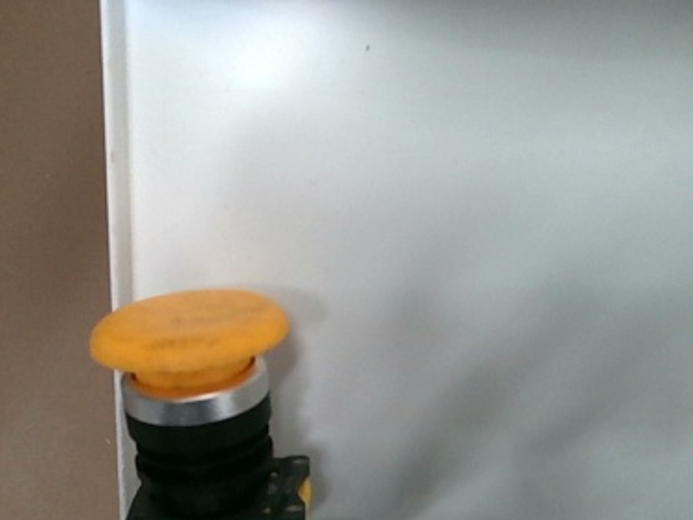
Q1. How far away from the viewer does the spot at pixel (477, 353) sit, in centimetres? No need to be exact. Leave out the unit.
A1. 17

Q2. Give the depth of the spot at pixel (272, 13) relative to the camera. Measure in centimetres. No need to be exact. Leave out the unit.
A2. 15

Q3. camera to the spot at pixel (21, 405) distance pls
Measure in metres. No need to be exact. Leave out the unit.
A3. 0.41

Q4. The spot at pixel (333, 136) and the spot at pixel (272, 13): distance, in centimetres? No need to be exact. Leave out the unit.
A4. 3

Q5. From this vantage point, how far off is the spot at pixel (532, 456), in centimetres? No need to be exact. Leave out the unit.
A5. 17

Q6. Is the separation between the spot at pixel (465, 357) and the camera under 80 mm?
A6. no

